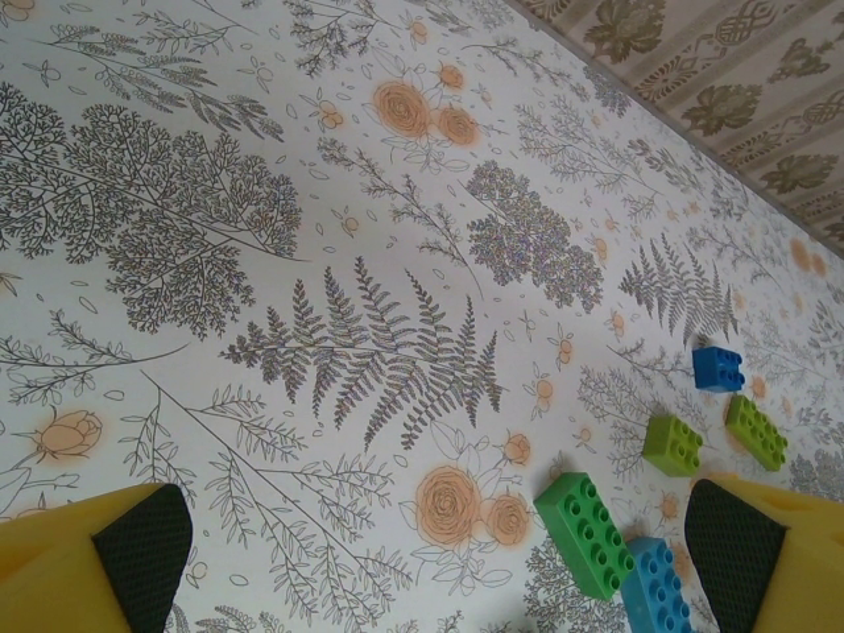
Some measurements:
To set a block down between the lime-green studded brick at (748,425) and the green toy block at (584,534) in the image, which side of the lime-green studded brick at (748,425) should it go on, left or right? left
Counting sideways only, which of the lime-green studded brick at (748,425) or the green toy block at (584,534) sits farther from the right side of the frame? the green toy block
